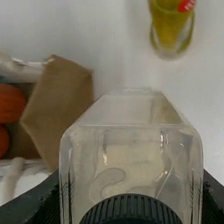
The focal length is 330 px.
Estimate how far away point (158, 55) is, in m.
0.457
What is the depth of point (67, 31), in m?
0.472
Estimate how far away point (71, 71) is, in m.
0.377
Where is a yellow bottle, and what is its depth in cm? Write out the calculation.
Pixel: (171, 10)
Edge pixels: (148, 1), (195, 1)
Size in pixels = 195 − 148 = 47 px
Actual size ≈ 4.5 cm
Depth = focal length × actual size / size in pixels = 330 × 4.5 / 47 = 31.6 cm
